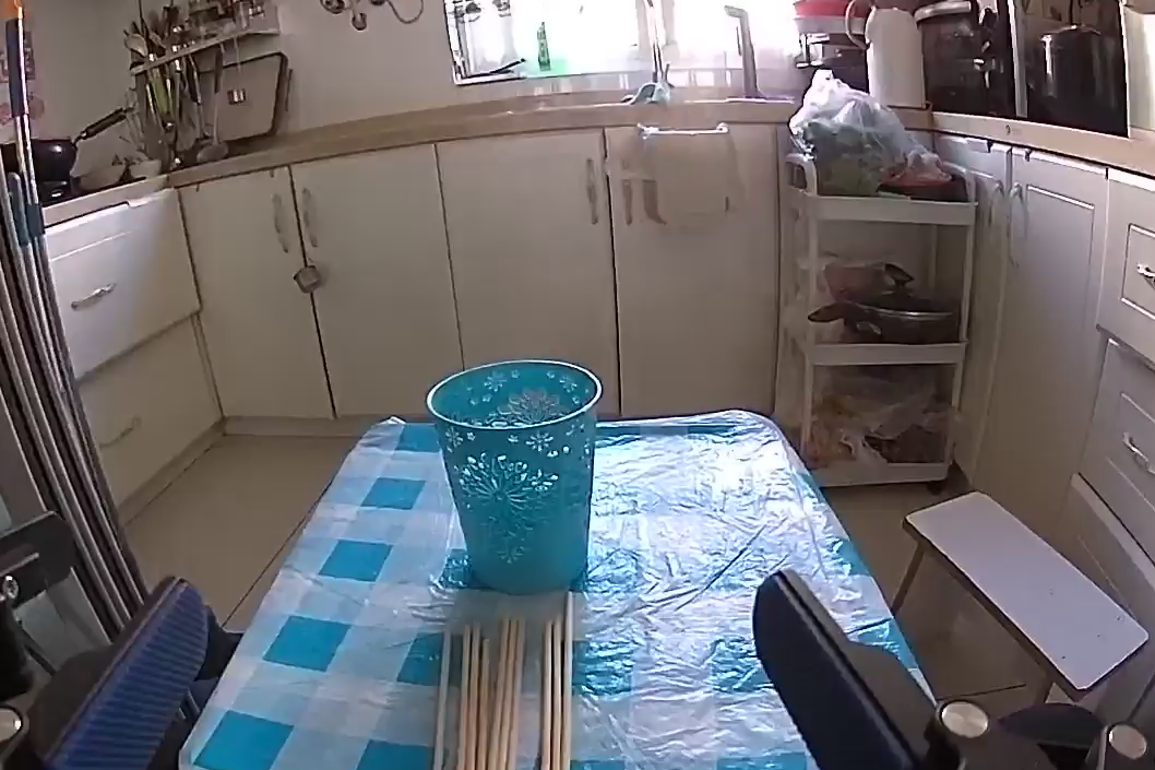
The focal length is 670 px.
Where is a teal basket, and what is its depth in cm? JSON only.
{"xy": [495, 489], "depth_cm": 48.5}
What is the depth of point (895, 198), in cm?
99.5
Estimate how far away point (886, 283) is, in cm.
118.3
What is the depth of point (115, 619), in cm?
61.0
